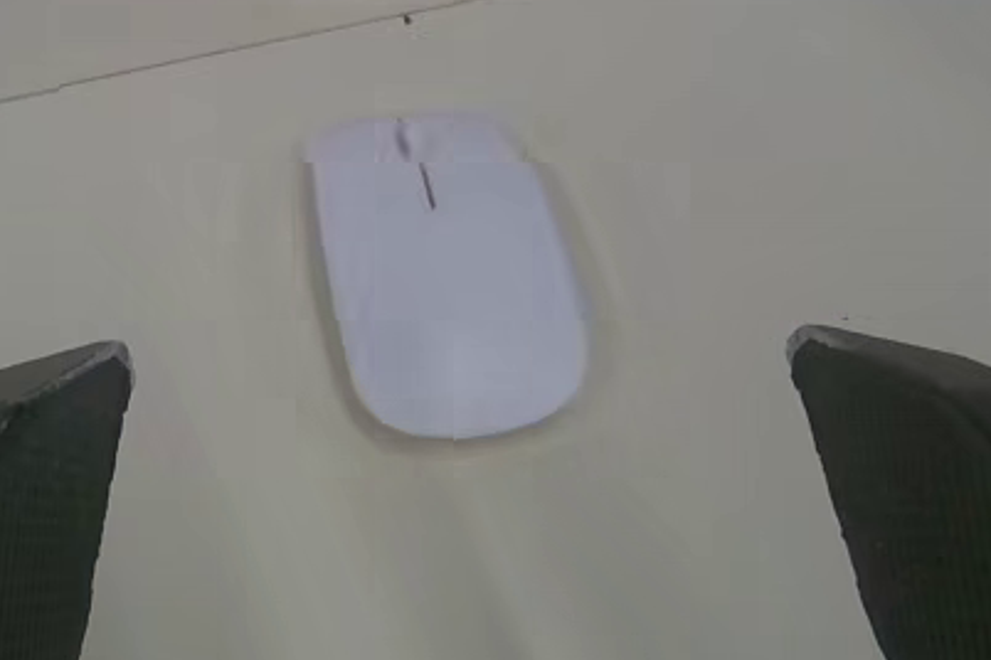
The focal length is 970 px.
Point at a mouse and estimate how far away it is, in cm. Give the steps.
Pixel: (459, 306)
Edges: (330, 297), (565, 250)
Size in the image = sqrt((565 - 330)^2 + (297 - 250)^2) = 240 px
True size ≈ 6.0 cm
Depth = focal length * true size / size in the image = 970 * 6.0 / 240 = 24.2 cm
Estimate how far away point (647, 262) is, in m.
0.259
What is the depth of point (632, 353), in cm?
23.7
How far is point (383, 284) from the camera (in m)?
0.239
